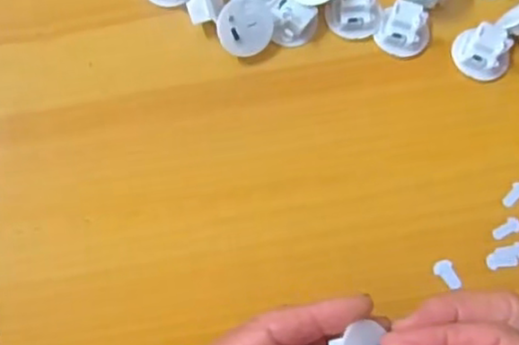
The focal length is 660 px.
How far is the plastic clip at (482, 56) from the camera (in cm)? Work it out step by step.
Endpoints: (451, 46), (513, 46)
True size ≈ 3.6 cm
Size in pixels = 513 - 451 = 62 px
Distance from the camera = focal length * true size / size in pixels = 660 * 3.6 / 62 = 38.3 cm
